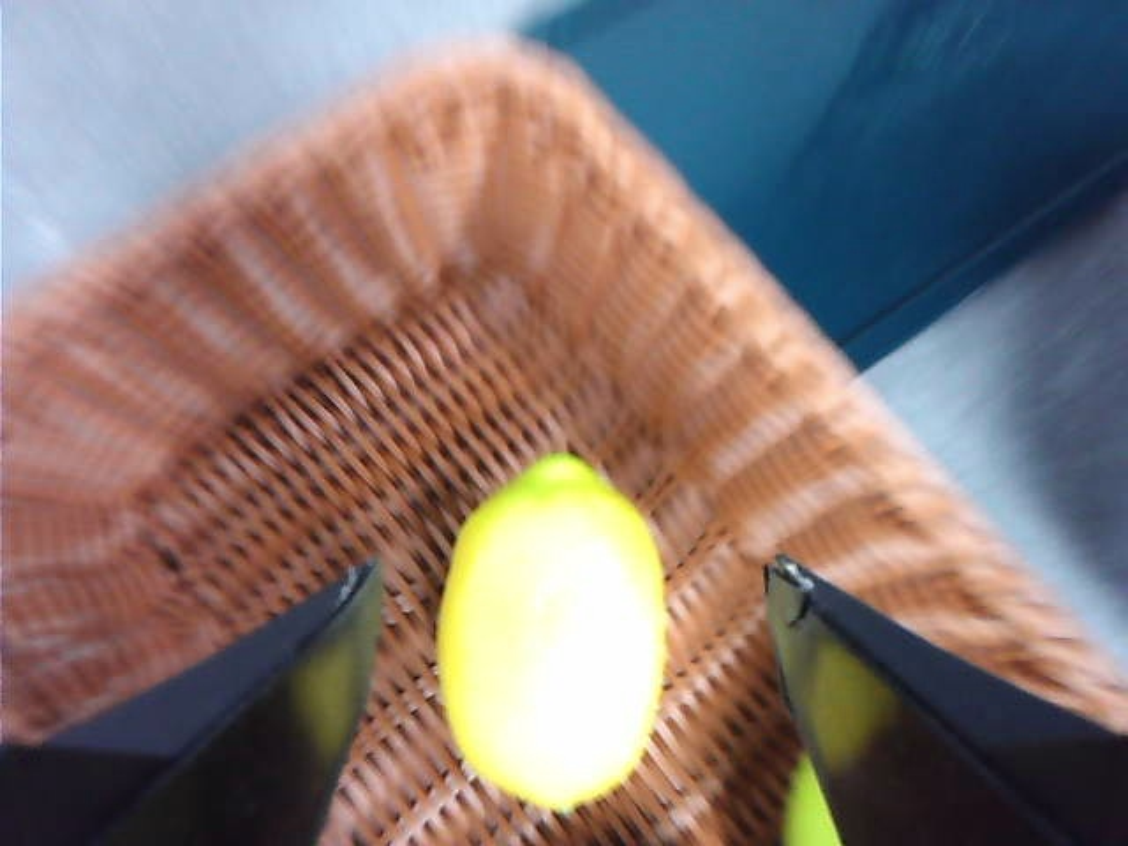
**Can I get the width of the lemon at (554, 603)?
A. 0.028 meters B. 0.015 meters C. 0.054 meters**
C

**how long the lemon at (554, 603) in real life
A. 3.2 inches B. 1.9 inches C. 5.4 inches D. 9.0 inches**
A

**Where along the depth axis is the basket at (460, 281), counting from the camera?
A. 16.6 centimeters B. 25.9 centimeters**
B

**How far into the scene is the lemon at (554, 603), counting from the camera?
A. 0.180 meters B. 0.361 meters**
A

